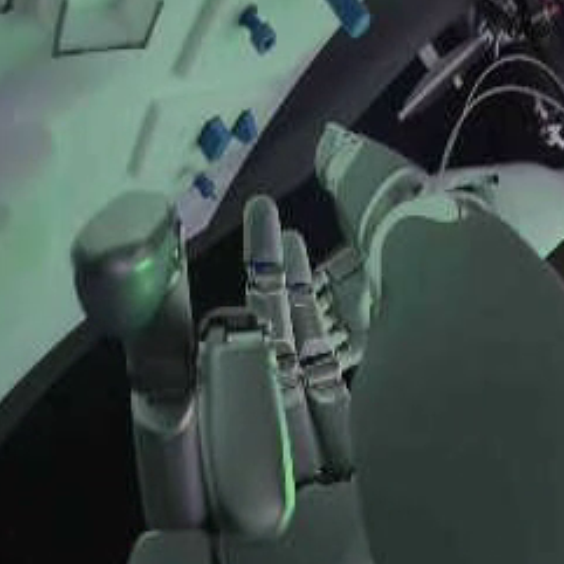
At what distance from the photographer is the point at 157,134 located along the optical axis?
19.5cm

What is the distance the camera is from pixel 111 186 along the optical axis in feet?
0.64

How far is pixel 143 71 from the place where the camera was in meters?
0.14

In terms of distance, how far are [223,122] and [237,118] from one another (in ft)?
0.05

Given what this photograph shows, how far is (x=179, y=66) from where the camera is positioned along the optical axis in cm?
16.0

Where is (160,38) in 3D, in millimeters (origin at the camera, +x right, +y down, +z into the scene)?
(-64, -91, 134)

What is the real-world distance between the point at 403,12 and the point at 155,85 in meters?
0.32

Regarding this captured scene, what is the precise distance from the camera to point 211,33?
5.98 inches

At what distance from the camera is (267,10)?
166mm

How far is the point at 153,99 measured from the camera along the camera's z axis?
0.543 ft

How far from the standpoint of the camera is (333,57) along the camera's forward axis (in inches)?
12.26

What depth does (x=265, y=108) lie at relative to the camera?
0.962 ft

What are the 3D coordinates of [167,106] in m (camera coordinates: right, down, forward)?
(-0.073, -0.083, 0.180)

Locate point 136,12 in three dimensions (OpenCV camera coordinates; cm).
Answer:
(-5.7, -7.5, 9.6)
